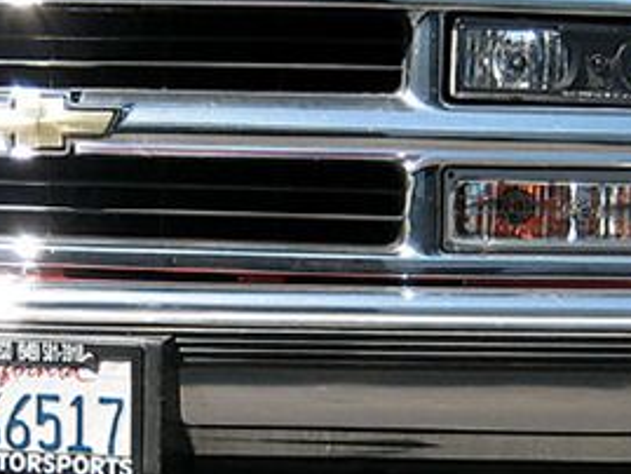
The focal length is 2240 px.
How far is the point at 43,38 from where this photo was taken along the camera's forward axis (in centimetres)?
330

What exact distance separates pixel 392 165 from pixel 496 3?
28cm

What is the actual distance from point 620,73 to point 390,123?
346 millimetres

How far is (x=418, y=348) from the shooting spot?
3094 millimetres

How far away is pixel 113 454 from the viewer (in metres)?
3.11

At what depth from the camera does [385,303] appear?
3132 millimetres

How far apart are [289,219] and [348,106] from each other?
184mm

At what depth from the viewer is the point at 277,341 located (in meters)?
3.10

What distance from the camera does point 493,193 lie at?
323 cm

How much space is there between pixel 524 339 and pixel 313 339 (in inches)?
11.4

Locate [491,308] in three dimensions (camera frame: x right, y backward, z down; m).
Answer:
(0.24, -3.12, 0.10)

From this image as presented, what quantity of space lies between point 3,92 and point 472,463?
0.88 m

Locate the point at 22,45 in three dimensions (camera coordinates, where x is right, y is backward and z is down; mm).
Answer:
(-435, -3306, -284)

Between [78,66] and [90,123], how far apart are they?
0.09m

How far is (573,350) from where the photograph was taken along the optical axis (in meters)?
3.09

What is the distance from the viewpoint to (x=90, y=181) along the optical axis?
10.8 ft

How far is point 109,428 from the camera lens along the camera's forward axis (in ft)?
10.2

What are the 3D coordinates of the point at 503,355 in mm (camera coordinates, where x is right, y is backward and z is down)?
(257, -3090, 163)
